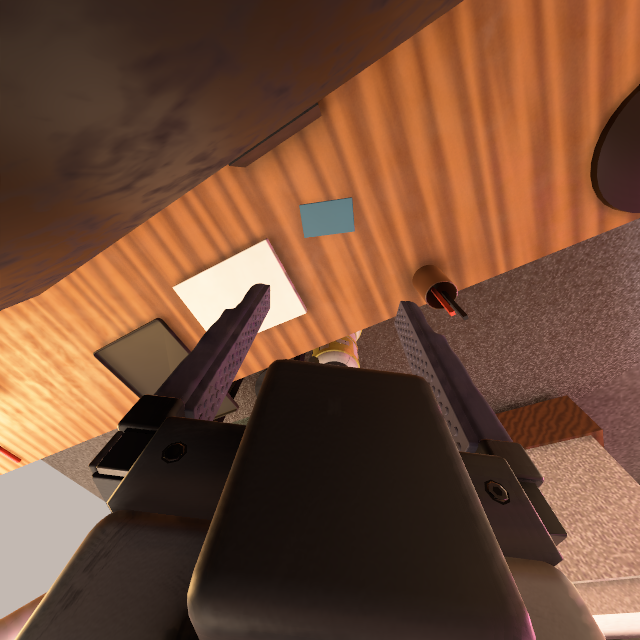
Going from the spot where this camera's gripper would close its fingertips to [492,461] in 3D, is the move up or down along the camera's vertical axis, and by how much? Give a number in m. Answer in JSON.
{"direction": "down", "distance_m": 0.042}

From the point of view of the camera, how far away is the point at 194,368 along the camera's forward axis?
91mm

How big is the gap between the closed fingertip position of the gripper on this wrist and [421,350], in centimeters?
6.5

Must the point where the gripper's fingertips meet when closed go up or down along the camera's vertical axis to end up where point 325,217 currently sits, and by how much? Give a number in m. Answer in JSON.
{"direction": "up", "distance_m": 0.166}

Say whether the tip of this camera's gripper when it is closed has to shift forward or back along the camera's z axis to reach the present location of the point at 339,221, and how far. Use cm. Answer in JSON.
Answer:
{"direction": "forward", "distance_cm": 28.4}

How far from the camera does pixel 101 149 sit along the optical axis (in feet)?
0.477

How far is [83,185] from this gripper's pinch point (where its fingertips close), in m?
0.180

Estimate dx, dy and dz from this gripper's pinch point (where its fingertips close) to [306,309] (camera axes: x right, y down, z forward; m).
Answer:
(-0.036, -0.011, 0.367)

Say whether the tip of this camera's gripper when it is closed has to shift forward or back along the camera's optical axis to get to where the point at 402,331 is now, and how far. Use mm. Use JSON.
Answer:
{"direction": "back", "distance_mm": 19}

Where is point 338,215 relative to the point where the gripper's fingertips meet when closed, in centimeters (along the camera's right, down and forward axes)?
(2.3, -16.8, 28.0)

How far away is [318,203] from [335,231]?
5.4 cm

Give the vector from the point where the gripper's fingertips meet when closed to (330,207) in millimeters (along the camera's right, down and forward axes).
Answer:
(9, -179, 275)

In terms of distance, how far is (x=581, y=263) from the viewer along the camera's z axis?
1.179 meters

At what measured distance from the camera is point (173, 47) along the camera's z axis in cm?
10.7

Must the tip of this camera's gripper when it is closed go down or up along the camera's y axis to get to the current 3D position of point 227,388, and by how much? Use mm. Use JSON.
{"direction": "down", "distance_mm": 37}

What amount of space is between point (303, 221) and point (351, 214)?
83mm

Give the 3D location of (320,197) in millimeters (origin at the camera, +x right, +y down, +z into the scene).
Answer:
(1, -204, 439)

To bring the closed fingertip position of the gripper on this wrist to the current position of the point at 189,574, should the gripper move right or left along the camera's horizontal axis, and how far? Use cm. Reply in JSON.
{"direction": "left", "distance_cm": 2.8}

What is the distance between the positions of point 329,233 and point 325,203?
0.049 metres

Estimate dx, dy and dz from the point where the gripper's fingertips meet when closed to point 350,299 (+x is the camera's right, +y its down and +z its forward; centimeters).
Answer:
(5.2, -3.1, 35.6)
